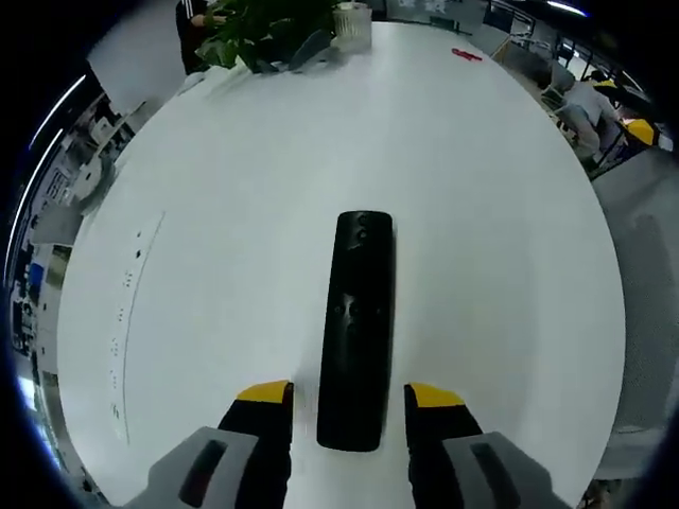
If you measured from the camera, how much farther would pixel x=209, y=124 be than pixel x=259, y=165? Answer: 0.058 m
